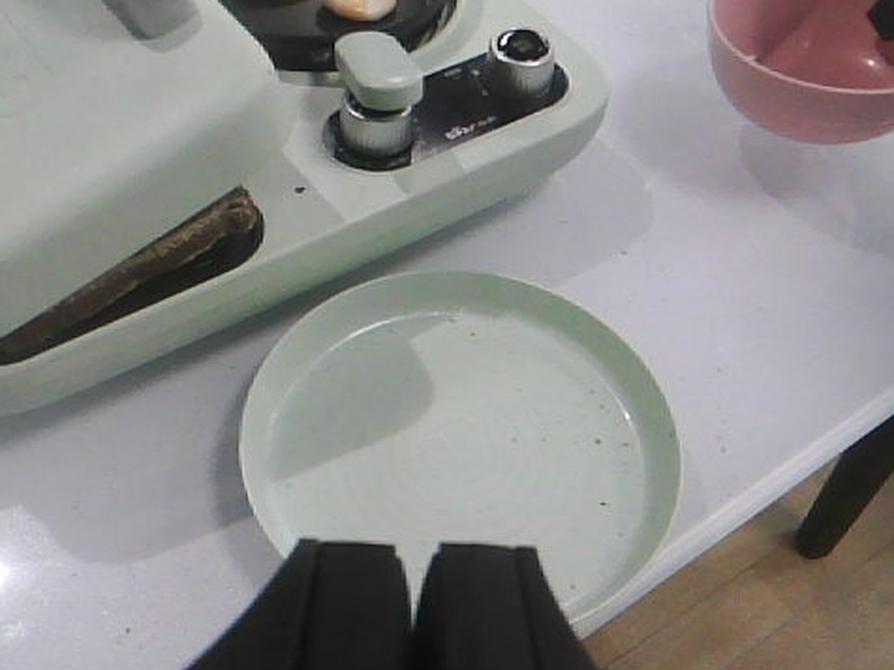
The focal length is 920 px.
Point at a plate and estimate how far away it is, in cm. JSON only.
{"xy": [436, 408], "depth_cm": 41.1}
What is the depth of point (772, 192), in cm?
51.4
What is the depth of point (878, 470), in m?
1.048
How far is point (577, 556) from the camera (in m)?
0.372
